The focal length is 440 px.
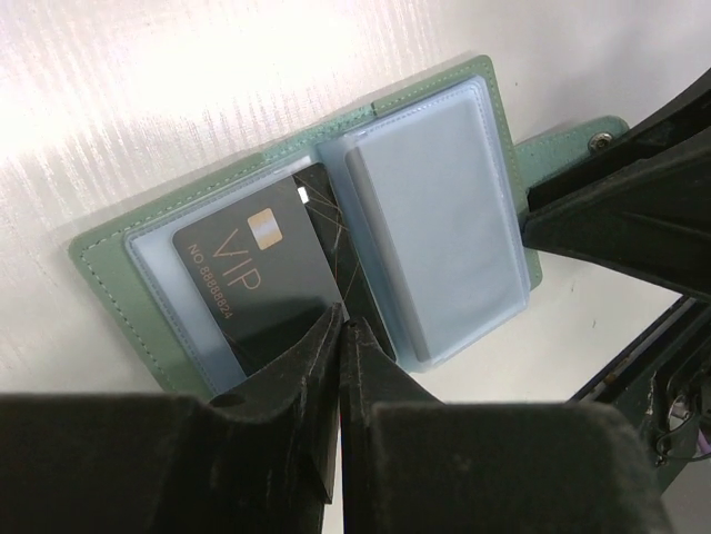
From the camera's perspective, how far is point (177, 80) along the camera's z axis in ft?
0.393

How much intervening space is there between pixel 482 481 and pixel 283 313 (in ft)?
0.381

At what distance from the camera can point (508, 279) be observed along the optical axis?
7.12 inches

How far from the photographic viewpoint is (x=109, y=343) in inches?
4.80

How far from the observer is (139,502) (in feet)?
0.094

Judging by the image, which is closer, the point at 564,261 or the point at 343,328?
the point at 343,328

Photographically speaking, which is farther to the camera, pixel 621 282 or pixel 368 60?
pixel 621 282

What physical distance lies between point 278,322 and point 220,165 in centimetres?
5.2

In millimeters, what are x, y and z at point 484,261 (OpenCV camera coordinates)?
(50, -4, 173)

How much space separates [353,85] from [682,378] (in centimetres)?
33.5

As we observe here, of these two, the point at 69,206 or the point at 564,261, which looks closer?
the point at 69,206

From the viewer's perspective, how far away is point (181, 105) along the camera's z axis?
121mm

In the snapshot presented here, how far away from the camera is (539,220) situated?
0.177m

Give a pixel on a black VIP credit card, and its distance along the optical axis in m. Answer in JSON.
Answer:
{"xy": [250, 279], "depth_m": 0.133}

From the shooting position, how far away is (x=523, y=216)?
191 mm

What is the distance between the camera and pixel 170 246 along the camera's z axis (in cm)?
12.0

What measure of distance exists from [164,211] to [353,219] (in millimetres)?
60

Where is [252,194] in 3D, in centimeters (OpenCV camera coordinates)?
(-3.2, -2.3, 13.1)
